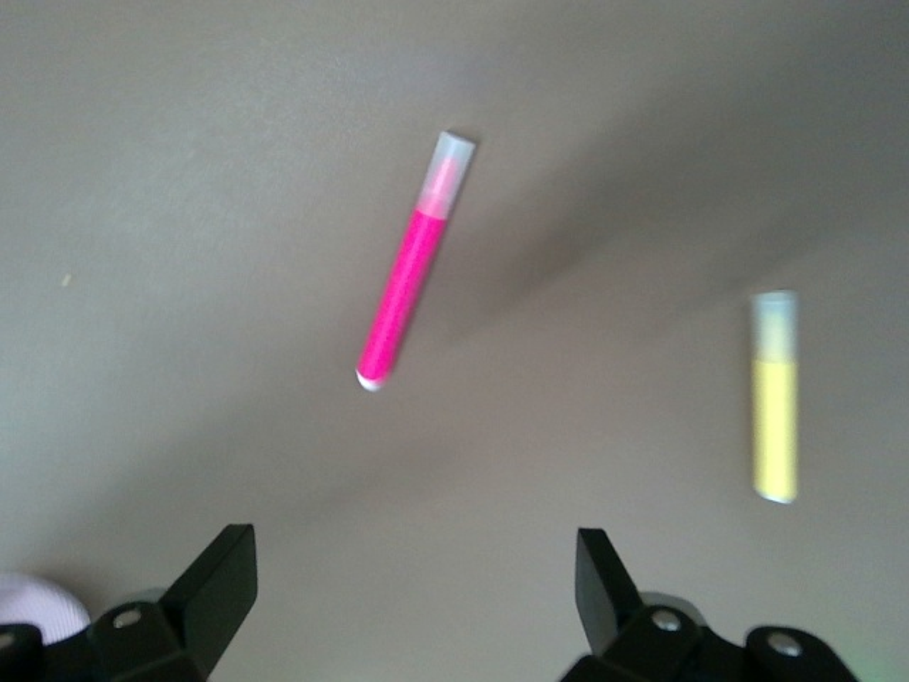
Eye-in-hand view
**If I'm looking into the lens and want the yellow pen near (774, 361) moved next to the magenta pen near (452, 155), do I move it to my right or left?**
right

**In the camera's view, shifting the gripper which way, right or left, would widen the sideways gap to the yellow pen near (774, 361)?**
left

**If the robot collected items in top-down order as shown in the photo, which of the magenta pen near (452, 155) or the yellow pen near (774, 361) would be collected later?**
the yellow pen

